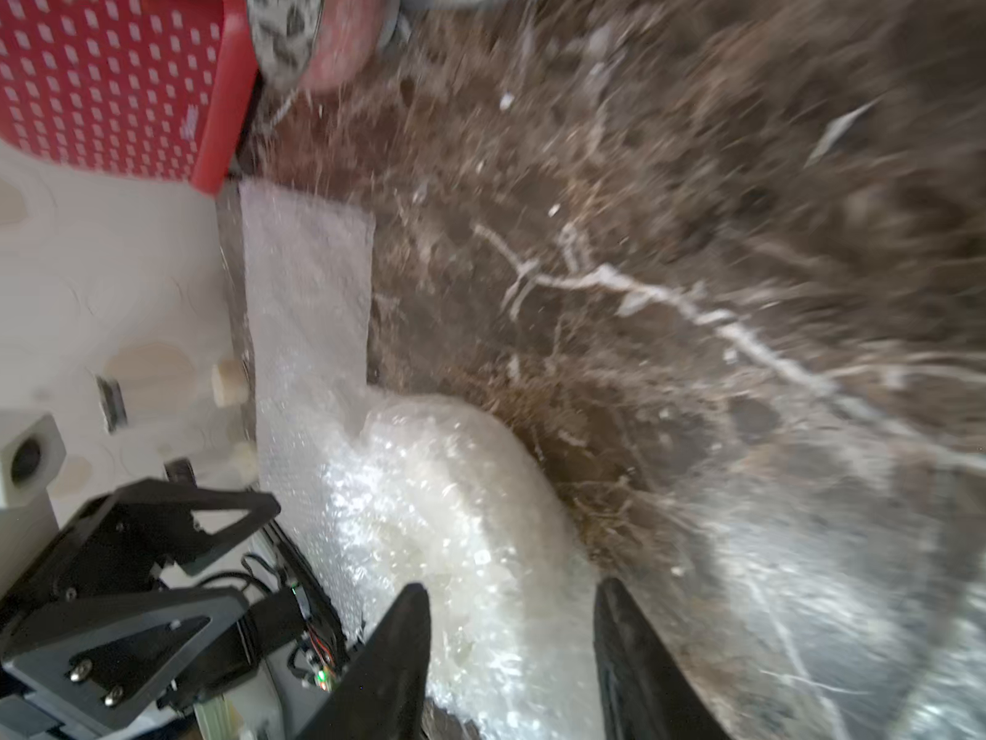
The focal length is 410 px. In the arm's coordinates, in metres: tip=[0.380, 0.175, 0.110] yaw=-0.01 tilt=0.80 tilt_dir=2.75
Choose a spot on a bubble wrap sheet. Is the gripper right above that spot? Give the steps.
Bubble wrap sheet: pixel (411, 489)
Going straight down, the gripper lands at: (684, 468)
Offset right in the image ≈ -0.073 m
Offset up in the image ≈ -0.006 m
Image right, in the arm's axes = (cos(yaw), sin(yaw)) = (cos(-0.01), sin(-0.01)) = (1.000, -0.010)
Image up, in the arm's axes = (-sin(yaw), cos(yaw)) = (0.010, 1.000)
Move = offset right × image right + offset up × image up = -0.073 × (1.000, -0.010) + (-0.006) × (0.010, 1.000) = (-0.073, -0.005) m
Goal = tip + move = (0.380, 0.175) + (-0.073, -0.005) = (0.307, 0.170) m
Length of the move = √((-0.073)² + (-0.005)²) = 0.073 m
Lined up (within 0.02 m)? 0.073 ≥ 0.02, so no
